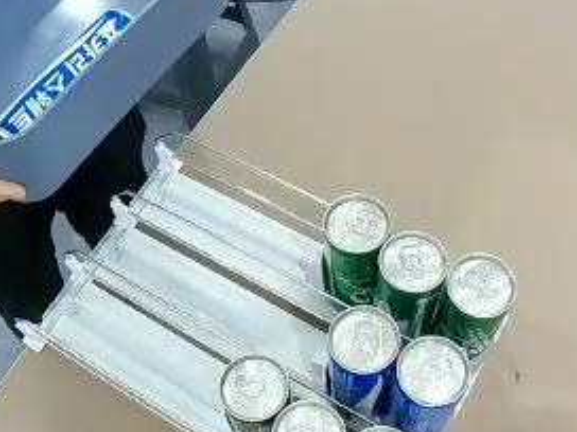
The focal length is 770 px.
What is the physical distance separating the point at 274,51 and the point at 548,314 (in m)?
0.416

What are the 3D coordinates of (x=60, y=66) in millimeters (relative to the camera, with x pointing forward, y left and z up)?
(577, 177, 121)

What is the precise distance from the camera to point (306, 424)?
51.9 cm

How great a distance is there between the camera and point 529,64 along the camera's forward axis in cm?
83.0

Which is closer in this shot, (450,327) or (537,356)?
(450,327)

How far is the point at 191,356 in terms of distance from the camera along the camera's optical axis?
675mm

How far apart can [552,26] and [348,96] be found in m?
0.272

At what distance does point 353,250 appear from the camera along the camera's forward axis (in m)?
0.569

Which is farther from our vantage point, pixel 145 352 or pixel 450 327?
pixel 145 352

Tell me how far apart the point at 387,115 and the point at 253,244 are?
207mm

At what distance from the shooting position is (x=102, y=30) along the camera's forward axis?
0.606 meters

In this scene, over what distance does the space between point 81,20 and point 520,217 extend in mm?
451

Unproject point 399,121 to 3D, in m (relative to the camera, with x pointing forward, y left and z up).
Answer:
(0.798, -0.118, 0.100)

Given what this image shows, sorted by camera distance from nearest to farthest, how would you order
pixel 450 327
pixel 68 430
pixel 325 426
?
pixel 325 426 < pixel 450 327 < pixel 68 430

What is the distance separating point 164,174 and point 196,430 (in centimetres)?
26.9

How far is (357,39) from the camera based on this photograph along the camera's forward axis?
0.860 metres

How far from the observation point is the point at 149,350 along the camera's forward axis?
68.0 centimetres

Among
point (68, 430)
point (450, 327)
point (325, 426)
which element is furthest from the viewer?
point (68, 430)

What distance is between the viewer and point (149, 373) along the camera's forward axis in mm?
669

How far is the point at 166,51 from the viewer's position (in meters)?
0.590

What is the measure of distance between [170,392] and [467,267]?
11.23 inches

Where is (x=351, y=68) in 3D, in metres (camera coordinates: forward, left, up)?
(0.838, -0.071, 0.164)

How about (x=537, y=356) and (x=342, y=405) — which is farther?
(x=537, y=356)
